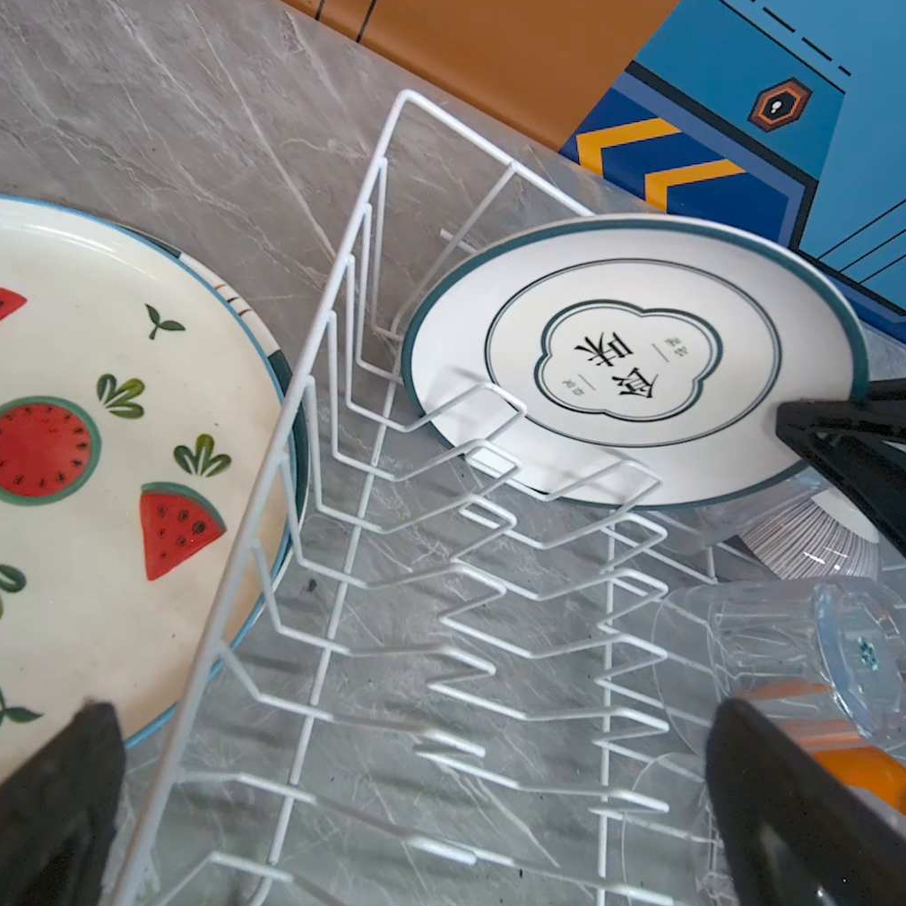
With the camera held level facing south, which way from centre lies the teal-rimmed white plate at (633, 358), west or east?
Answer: west
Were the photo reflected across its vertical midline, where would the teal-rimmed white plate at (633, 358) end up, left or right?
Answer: left
